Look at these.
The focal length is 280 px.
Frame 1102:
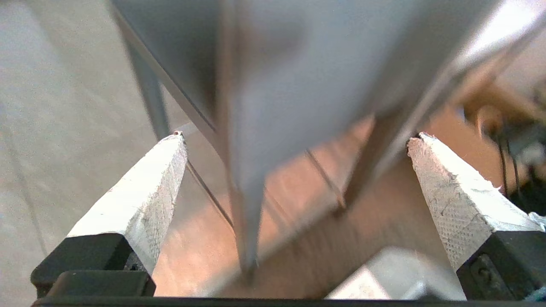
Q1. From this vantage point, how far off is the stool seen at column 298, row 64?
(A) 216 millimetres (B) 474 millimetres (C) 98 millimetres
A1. A

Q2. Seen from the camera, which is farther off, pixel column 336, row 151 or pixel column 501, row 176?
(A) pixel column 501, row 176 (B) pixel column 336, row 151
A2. B

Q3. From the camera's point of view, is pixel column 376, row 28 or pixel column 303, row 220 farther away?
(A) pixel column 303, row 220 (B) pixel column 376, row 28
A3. A

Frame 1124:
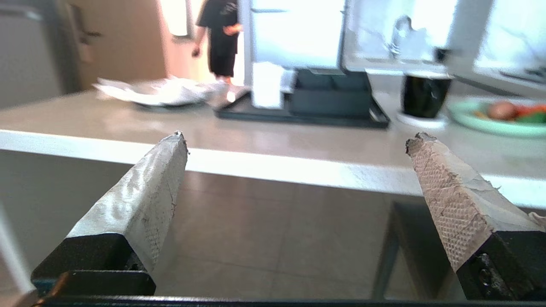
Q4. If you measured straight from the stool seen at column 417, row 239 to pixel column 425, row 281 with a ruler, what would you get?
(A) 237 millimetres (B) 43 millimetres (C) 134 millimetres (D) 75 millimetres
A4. C

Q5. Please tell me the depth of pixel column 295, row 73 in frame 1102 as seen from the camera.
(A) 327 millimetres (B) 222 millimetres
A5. B

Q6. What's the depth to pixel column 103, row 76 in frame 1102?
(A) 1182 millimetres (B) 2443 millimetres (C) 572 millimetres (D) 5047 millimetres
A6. A

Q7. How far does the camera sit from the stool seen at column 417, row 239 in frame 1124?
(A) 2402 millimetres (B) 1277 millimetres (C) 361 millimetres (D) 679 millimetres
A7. D

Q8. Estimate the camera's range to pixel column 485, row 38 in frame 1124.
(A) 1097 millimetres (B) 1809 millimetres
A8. B

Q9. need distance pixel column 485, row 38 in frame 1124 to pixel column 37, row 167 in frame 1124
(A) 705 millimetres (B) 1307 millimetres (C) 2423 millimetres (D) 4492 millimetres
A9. C

